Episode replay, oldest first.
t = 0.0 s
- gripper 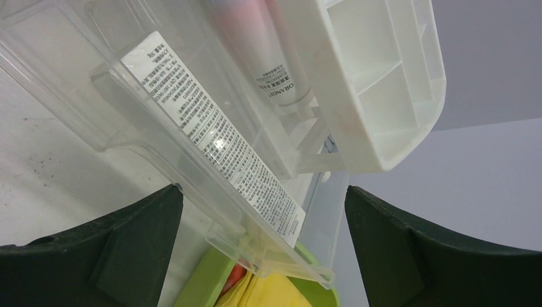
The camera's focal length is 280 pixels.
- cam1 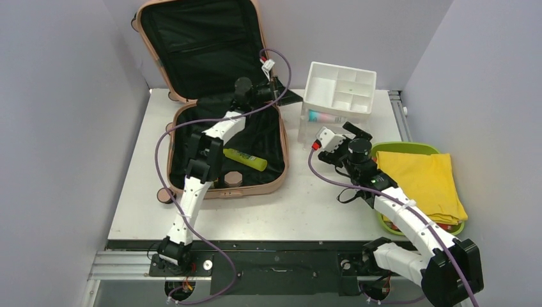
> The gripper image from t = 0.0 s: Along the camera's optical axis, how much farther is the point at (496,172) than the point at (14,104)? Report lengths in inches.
Approximately 9.2 inches.
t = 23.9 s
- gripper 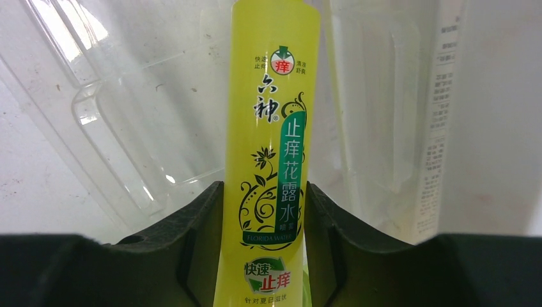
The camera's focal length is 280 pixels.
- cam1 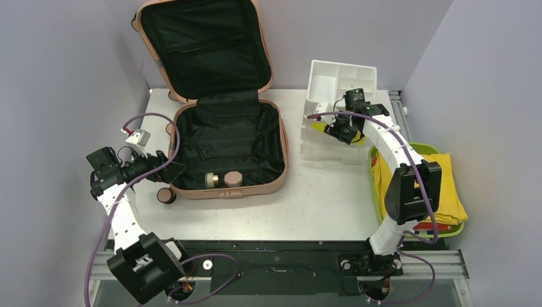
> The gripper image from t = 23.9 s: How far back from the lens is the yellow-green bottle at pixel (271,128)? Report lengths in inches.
Approximately 4.7 inches.
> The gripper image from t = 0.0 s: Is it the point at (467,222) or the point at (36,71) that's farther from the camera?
The point at (467,222).
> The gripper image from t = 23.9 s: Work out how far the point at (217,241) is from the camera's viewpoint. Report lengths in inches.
Approximately 5.1 inches.
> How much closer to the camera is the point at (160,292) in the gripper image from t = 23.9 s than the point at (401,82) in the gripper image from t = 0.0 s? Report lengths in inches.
6.8 inches.
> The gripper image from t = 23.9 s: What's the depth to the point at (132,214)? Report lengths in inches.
Approximately 10.7 inches.
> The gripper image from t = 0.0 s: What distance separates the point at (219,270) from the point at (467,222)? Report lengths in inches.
Approximately 15.5 inches.
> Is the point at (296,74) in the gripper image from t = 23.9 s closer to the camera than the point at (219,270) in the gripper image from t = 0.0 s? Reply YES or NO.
YES.
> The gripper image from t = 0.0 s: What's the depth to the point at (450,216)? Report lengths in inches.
Approximately 17.8 inches.
